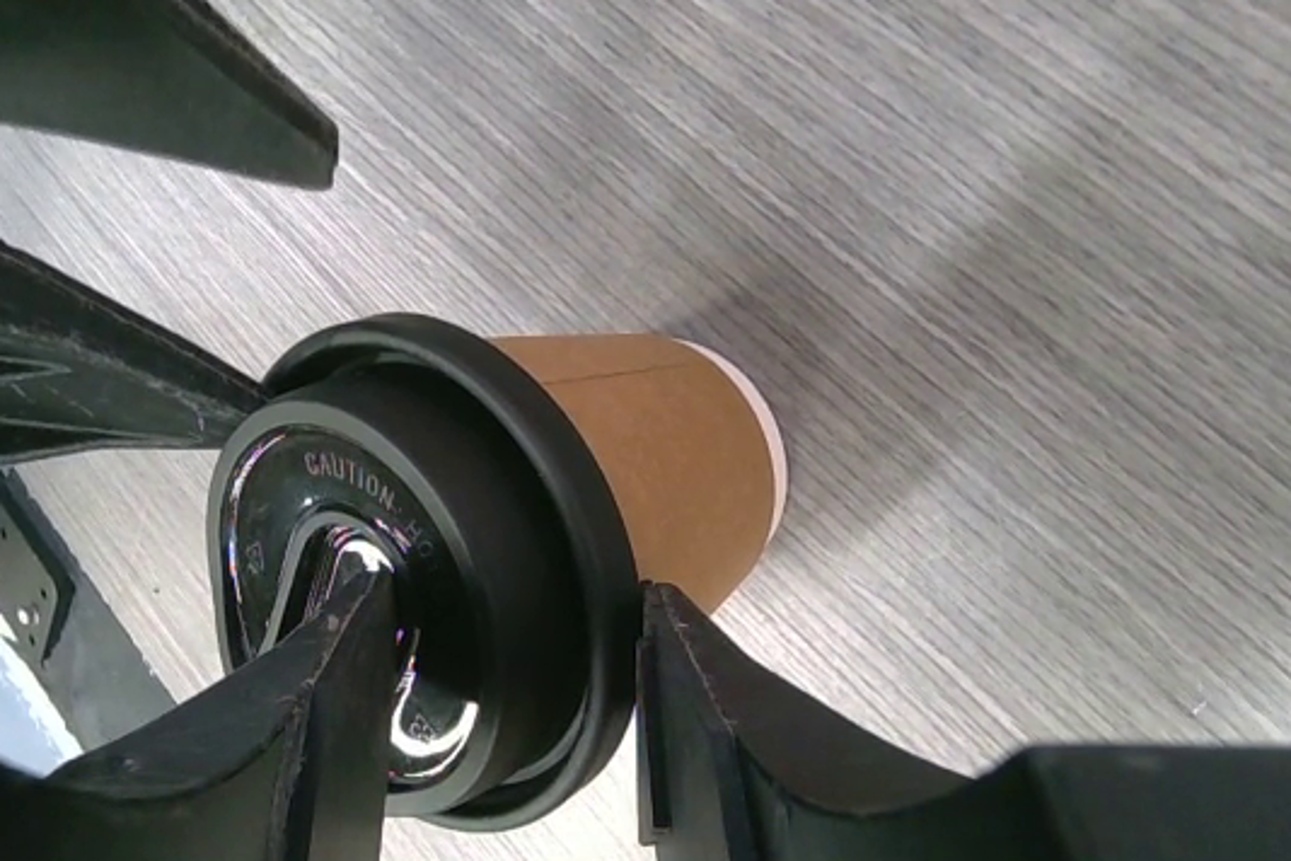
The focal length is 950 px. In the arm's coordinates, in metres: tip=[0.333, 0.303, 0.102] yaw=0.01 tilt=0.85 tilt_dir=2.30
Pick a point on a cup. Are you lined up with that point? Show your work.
Cup: at (658, 475)
Where the gripper would land if lowered straight down: (522, 601)
Gap right in the image ≈ 0.010 m
Gap up in the image ≈ 0.017 m
Image right, in the arm's axes = (cos(yaw), sin(yaw)) = (cos(0.01), sin(0.01)) = (1.000, 0.010)
Image up, in the arm's axes = (-sin(yaw), cos(yaw)) = (-0.010, 1.000)
Move = gap right × image right + gap up × image up = 0.010 × (1.000, 0.010) + 0.017 × (-0.010, 1.000) = (0.010, 0.017) m
New position = tip + move = (0.333, 0.303) + (0.010, 0.017) = (0.343, 0.320) m
Distance to move = √(0.010² + 0.017²) = 0.01972 m
Lined up (within 0.02 m)? 0.01972 < 0.02, so yes
